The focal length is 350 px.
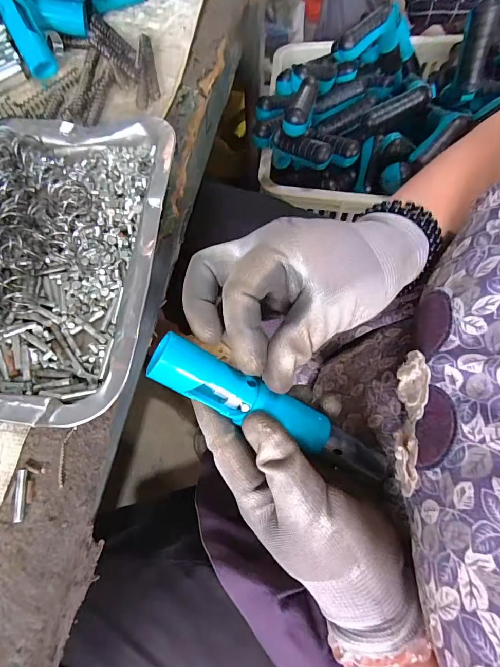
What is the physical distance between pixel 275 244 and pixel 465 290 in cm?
9.8

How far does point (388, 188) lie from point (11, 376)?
59.4cm

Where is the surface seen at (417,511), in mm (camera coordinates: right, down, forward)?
(81, 88, 180)

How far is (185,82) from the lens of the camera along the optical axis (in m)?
0.361

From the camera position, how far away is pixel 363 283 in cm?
20.1

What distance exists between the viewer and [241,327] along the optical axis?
19.3 cm

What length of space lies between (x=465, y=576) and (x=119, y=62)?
488mm

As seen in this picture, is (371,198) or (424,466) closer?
(424,466)

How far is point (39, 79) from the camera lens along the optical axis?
0.371 m

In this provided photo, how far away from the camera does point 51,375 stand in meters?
0.221

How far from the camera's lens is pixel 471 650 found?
14.1 cm

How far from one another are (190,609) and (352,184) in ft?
2.124

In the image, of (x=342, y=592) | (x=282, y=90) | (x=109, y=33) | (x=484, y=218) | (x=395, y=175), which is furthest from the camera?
(x=282, y=90)

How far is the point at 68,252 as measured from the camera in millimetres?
270

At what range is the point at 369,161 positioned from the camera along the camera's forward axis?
0.630m

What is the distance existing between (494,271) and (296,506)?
15.0 centimetres

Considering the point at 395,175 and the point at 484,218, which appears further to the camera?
the point at 395,175

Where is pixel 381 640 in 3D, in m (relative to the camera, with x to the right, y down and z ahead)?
(0.064, 0.153, 0.179)

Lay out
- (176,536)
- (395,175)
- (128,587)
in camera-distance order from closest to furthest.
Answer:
1. (128,587)
2. (176,536)
3. (395,175)

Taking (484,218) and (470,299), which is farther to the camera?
(484,218)

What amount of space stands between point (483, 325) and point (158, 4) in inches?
19.82

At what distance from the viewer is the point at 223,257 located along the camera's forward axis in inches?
8.35

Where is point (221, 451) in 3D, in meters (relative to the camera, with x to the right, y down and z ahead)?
(-0.019, 0.072, 0.212)
